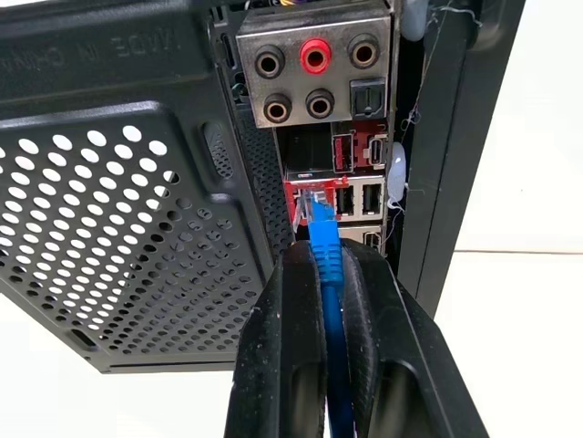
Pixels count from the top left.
I want to know how far the surface at x=93, y=228 is from the camera.
Approximately 4.9 in.
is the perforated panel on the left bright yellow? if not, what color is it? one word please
black
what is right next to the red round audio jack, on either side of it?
black round audio jacks
Can you tell me which is farther away, the surface at x=194, y=51 or the red-framed port at x=310, y=195?
The red-framed port at x=310, y=195.
How far is the surface at x=246, y=234 from where the picture was taken?
Approximately 4.9 in.
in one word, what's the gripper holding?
cable
Please report the distance between the lens and the surface at x=353, y=184.
Approximately 4.5 in.
